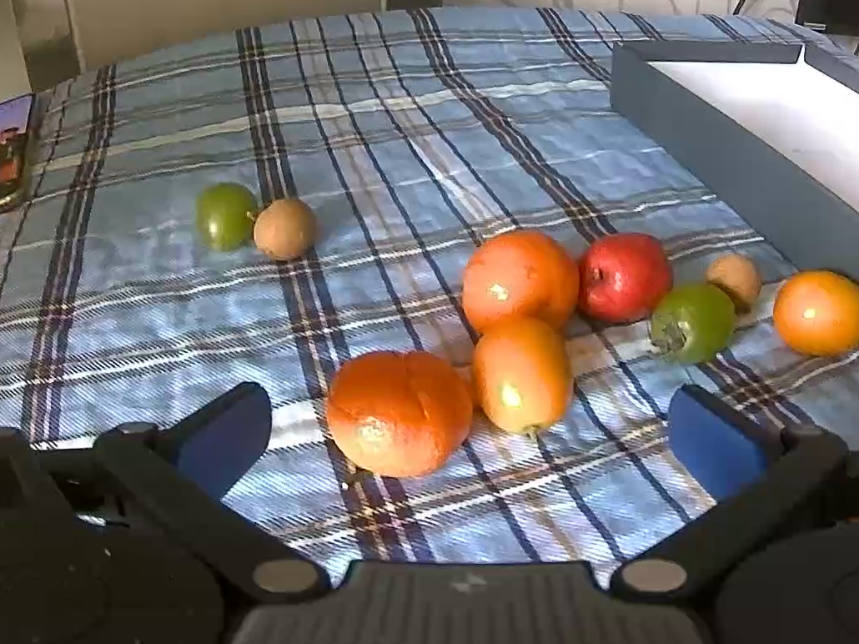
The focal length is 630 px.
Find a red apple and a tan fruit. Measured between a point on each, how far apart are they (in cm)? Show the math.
Red apple: at (623, 269), depth: about 20.6 cm
Tan fruit: at (285, 228), depth: about 23.5 cm
Difference in the image plane: about 12.4 cm
Depth difference = 23.5 - 20.6 = 2.9 cm
Distance = sqrt(difference in the image plane^2 + depth difference^2) = sqrt(12.4^2 + 2.9^2) = 12.7 cm
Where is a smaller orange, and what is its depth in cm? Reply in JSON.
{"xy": [822, 310], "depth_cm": 19.5}
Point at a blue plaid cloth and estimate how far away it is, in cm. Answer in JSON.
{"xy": [72, 314], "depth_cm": 21.0}
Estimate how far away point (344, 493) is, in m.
0.16
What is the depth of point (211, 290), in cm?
22.6
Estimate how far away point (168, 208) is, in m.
0.27
